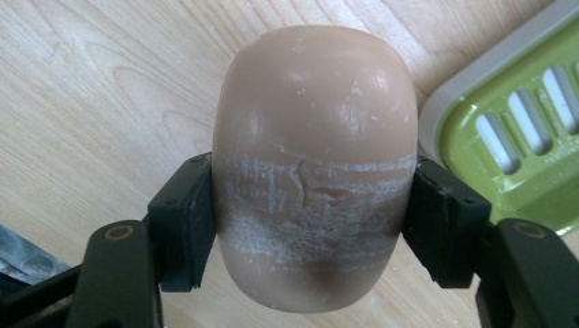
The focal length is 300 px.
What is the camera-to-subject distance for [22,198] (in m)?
0.172

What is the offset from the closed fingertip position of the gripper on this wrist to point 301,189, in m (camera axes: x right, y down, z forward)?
(-0.006, 0.000, -0.041)

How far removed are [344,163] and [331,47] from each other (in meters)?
0.026

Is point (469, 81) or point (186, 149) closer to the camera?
point (469, 81)

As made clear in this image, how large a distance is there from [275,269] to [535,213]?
0.501 ft

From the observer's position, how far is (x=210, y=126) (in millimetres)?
155

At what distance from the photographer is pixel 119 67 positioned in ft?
0.467

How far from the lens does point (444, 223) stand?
72 millimetres

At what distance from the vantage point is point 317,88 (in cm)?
6.5

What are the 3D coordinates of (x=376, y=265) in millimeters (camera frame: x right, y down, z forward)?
(25, 30, 86)

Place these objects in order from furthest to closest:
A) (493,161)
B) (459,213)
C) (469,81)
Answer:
(493,161) → (469,81) → (459,213)

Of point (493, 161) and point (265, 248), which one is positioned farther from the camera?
point (493, 161)

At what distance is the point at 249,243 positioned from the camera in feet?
0.265

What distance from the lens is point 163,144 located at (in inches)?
6.25

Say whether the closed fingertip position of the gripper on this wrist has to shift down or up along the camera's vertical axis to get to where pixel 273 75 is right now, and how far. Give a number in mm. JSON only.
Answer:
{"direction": "up", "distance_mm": 26}

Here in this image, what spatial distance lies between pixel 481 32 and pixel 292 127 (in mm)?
127

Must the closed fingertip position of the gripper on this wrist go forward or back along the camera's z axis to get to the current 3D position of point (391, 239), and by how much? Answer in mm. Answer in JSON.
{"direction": "back", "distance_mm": 27}

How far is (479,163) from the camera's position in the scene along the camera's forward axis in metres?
0.156

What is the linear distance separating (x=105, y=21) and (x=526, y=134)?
0.701 ft

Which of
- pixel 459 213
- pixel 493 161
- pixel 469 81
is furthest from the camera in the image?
pixel 493 161

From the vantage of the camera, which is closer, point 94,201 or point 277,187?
point 277,187

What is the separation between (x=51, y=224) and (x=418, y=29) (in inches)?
9.14

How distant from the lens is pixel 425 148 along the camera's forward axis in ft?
0.494

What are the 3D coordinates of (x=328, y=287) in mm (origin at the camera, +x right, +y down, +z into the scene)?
(11, 35, 83)

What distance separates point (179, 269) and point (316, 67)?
0.185 feet

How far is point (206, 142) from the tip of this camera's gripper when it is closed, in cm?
7.2

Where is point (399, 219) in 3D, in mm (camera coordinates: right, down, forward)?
(32, 16, 85)
